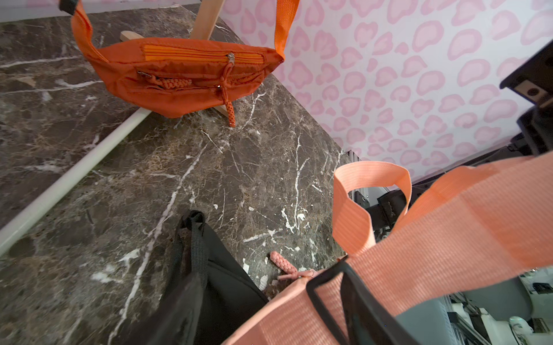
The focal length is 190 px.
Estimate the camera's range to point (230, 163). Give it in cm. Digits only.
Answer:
37.0
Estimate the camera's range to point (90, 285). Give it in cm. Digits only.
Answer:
19.1
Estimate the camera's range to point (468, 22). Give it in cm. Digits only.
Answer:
51.2
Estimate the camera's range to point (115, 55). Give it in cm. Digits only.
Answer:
21.4
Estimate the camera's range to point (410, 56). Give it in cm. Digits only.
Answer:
58.9
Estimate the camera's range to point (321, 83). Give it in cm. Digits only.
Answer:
70.6
